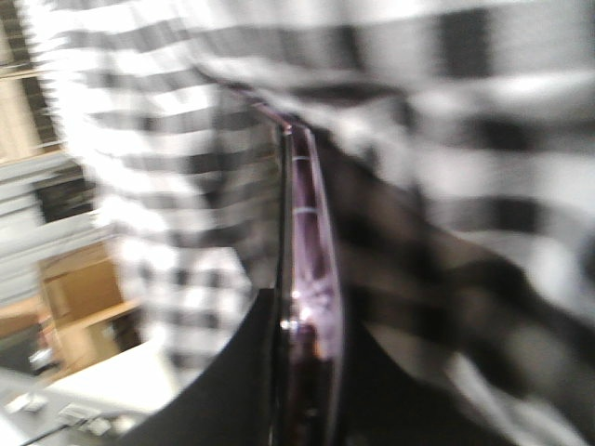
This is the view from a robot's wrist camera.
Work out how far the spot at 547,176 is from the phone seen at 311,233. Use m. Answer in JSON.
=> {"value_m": 0.052}
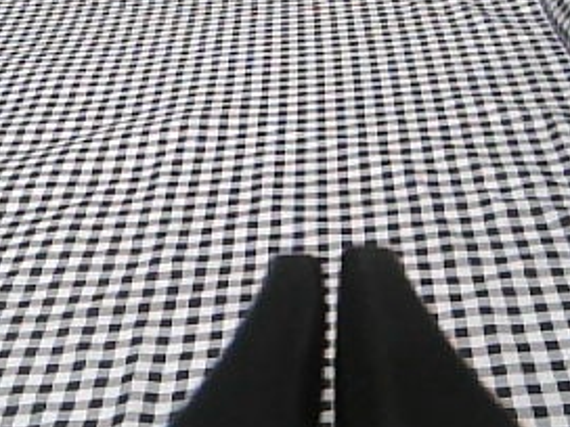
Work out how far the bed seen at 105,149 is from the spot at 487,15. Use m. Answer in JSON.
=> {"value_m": 0.478}
